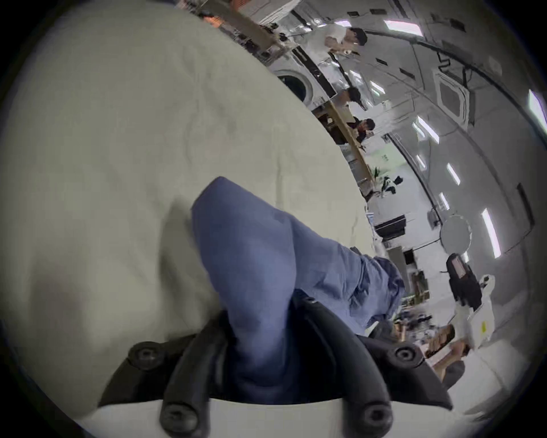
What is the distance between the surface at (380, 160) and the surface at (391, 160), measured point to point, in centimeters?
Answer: 39.5 centimeters
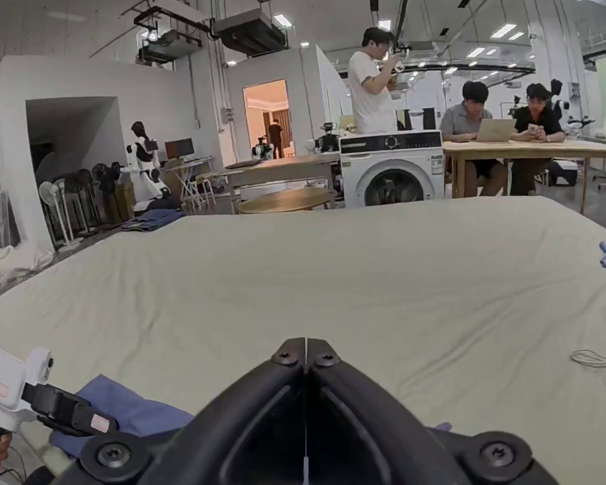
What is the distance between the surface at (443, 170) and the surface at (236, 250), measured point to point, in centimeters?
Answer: 121.1 centimeters
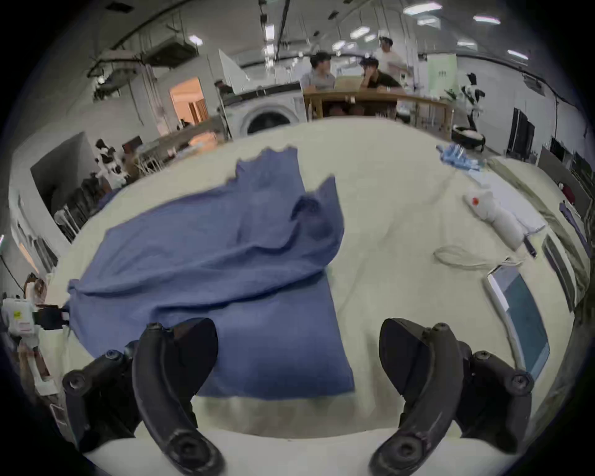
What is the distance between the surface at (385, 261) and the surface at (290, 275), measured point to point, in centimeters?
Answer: 9.7 centimeters
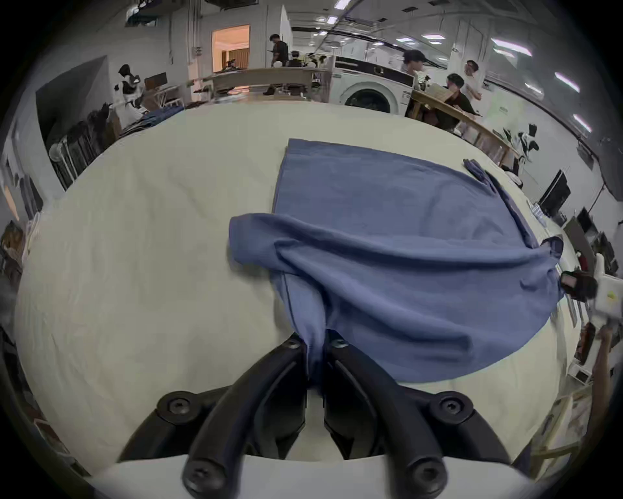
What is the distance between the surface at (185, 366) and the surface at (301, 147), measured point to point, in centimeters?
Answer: 28.4 centimeters
